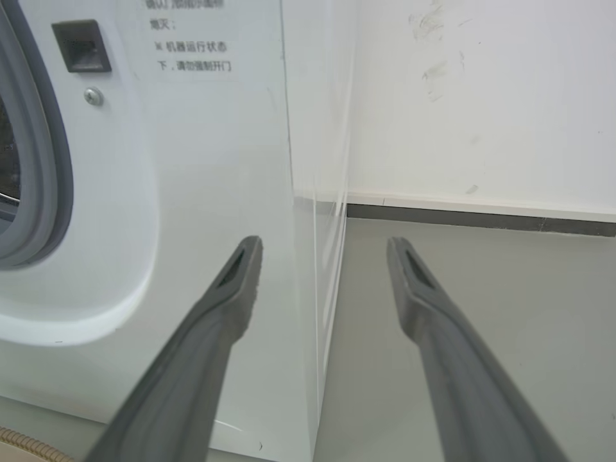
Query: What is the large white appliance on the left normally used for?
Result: Washing clothes
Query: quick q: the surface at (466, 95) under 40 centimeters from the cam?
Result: No.
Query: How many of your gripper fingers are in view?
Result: Two of my gripper fingers are in view.
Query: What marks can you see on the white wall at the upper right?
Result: The white wall has faint, patchy grey scuffs on it.
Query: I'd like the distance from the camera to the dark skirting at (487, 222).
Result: 78.9 centimeters.
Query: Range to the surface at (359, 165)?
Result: 78.6 centimeters.
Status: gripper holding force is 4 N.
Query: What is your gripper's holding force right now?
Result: My gripper's holding force is 4 N.
